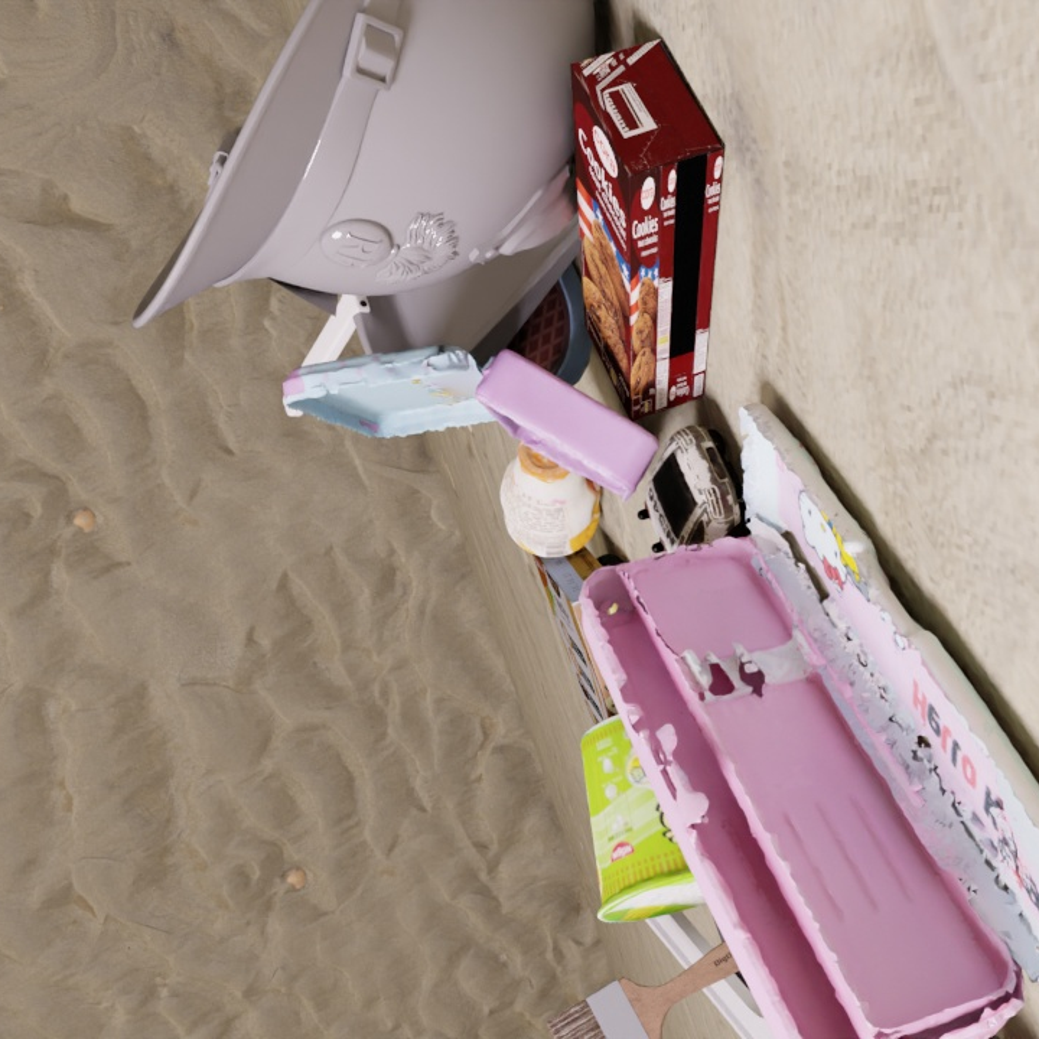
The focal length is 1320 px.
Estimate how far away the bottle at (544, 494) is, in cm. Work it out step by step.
Endpoints: (501, 480), (595, 533)
Actual span ≈ 6.8 cm
Apparent span = sqrt((595 - 501)^2 + (533 - 480)^2) = 108 px
Distance from the camera = focal length * actual span / apparent span = 1320 * 6.8 / 108 = 83.1 cm
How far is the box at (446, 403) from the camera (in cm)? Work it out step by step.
Endpoints: (297, 369), (655, 455)
Actual span ≈ 16.5 cm
Apparent span = sqrt((655 - 297)^2 + (455 - 369)^2) = 368 px
Distance from the camera = focal length * actual span / apparent span = 1320 * 16.5 / 368 = 59.2 cm
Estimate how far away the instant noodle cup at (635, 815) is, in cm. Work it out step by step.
Endpoints: (589, 729), (673, 913)
Actual span ≈ 12.2 cm
Apparent span = sqrt((673 - 589)^2 + (913 - 729)^2) = 202 px
Distance from the camera = focal length * actual span / apparent span = 1320 * 12.2 / 202 = 79.7 cm
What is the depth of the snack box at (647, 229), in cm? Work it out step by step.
Endpoints: (645, 43), (659, 410)
Actual span ≈ 13.3 cm
Apparent span = sqrt((659 - 645)^2 + (410 - 43)^2) = 367 px
Distance from the camera = focal length * actual span / apparent span = 1320 * 13.3 / 367 = 47.8 cm
